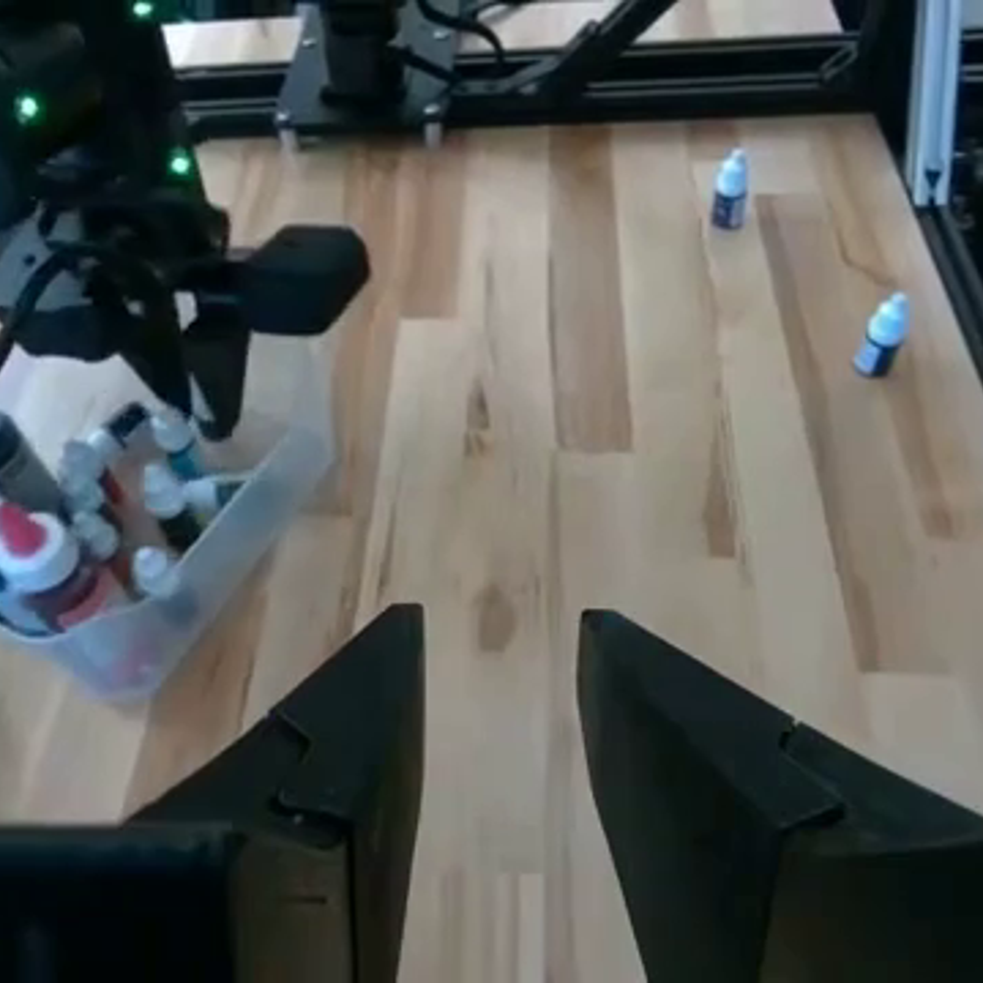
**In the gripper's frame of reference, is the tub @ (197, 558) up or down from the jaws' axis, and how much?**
Down by 4.1 in.

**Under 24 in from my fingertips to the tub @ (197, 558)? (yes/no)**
Yes.

